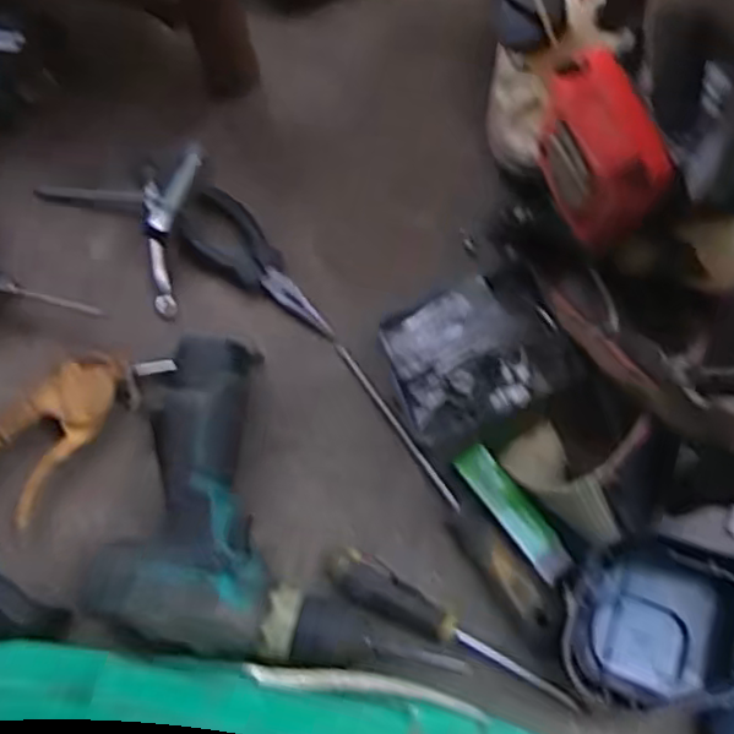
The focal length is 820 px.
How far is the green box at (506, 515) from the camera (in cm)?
57.6
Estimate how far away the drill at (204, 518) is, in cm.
57.5
